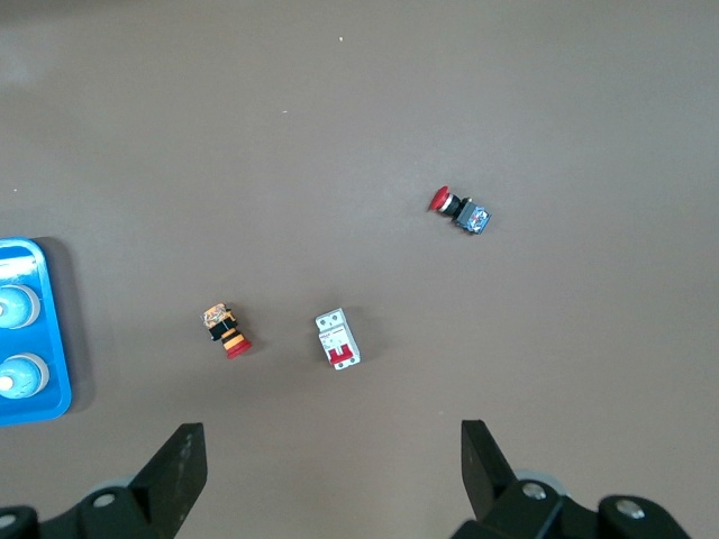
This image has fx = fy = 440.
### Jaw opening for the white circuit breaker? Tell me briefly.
The white circuit breaker is roughly 4.0 centimeters across.

